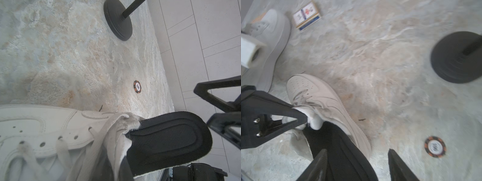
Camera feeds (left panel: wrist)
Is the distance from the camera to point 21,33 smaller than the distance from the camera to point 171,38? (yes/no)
yes
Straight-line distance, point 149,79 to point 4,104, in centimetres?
39.4 centimeters
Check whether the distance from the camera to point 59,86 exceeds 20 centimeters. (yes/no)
no
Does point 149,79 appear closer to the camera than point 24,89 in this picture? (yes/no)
no
